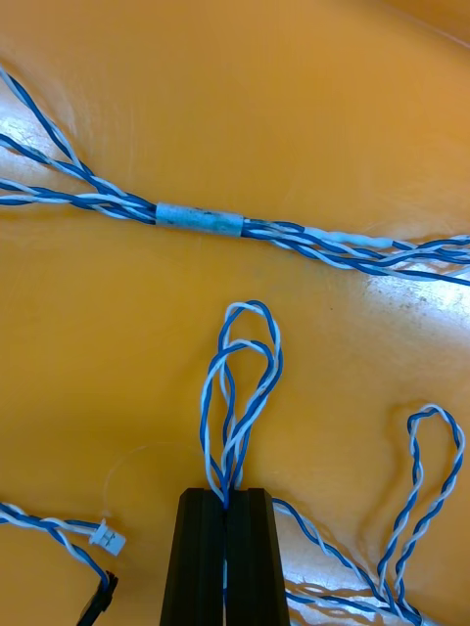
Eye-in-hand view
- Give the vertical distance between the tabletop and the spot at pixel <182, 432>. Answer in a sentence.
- Its height is 0.0 centimeters.
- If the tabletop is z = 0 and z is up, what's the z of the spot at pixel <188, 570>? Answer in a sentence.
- Its height is 2.6 centimeters.
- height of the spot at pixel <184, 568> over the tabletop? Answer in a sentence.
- It's 2.6 centimeters up.
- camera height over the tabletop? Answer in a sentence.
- The camera is at 9.4 centimeters.
